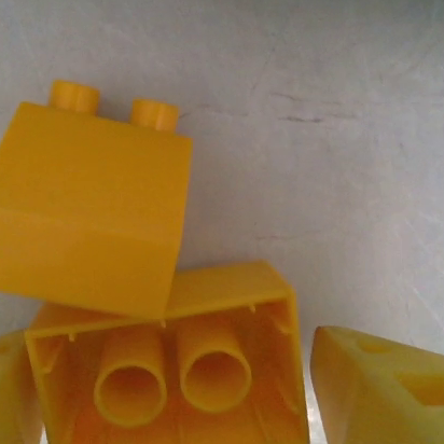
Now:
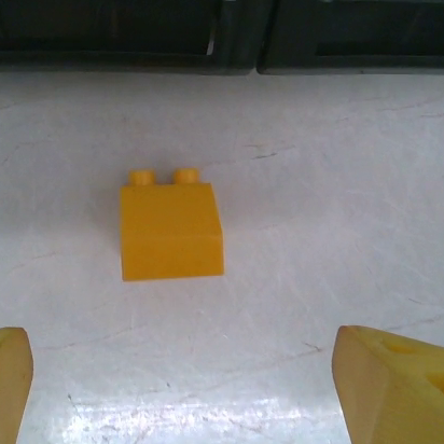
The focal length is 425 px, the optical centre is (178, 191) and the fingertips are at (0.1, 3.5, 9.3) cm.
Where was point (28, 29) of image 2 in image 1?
out of view
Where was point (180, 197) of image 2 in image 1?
[127, 150]
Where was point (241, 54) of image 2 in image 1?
out of view
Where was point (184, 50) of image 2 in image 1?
out of view
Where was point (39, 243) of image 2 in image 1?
out of view
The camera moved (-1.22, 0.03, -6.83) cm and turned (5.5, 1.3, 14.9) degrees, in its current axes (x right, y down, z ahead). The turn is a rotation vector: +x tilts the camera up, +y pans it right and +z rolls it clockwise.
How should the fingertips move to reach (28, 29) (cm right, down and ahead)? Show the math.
Match in image 1: out of view, so can't triangulate
Depth ≈ 11.8 cm
Right of the camera = (x - centre x) · depth / focal length = (28 - 178) · 11.8 / 425 = -4.2 cm
Down from the camera = (y - centre y) · depth / focal length = (29 - 191) · 11.8 / 425 = -4.5 cm
From the fingertips = (right, down, depth) - fingertips = (-4.2, -4.5, 11.8) - (0.1, 3.5, 9.3) = (-4.3, -8.0, 2.5) cm
Would the fingertips close on that exact spot? no
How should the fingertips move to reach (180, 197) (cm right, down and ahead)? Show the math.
Match in image 1: (127, 150)
Lens distortion: small
Without the rotation = (127, 150) rotated by (-5.5, -1.3, -14.9) degrees = (114, 206)
Parallax in x = 114 - 180 = -66 px
Pixels from centre = 114 - 178 = -64 px
Depth = (focal length · move right - pixels from centre · move ahead) / parallax = (425 · (-1.22) - (-64) · (-6.83)) / (-66) = (-518.5 - 437.12) / (-66) = -955.62 / (-66) = 14.5 cm
Right of the camera = (x - centre x) · depth / focal length = (180 - 178) · 14.5 / 425 = 0.1 cm
Down from the camera = (y - centre y) · depth / focal length = (197 - 191) · 14.5 / 425 = 0.2 cm
From the fingertips = (right, down, depth) - fingertips = (0.1, 0.2, 14.5) - (0.1, 3.5, 9.3) = (0.0, -3.3, 5.2) cm
Would the fingertips close on that exact spot? no
